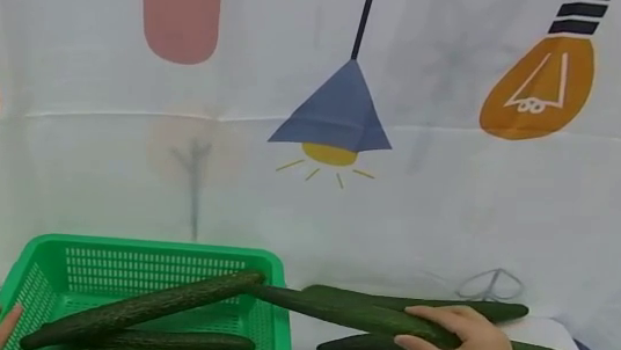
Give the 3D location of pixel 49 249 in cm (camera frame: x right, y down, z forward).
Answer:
(-35.0, 10.6, 66.3)

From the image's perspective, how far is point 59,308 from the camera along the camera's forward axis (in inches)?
26.87

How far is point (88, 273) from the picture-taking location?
2.319 feet

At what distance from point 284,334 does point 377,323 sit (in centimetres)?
10.4

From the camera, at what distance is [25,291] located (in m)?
0.605

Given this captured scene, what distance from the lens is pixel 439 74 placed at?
2.029 ft

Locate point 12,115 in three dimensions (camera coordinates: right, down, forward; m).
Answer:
(-0.326, -0.079, 0.556)

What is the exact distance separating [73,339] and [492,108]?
55.6cm

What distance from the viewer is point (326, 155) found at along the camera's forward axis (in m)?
0.652

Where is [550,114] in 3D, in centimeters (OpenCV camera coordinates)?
(24.7, -6.5, 66.4)

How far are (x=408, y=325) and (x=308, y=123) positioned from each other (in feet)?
0.880

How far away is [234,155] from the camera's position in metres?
0.643

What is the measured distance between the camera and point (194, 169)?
2.115ft

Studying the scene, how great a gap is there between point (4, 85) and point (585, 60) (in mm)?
586

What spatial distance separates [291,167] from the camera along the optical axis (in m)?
0.659

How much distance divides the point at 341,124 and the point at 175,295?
30.4 centimetres

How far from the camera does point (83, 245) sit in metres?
0.681
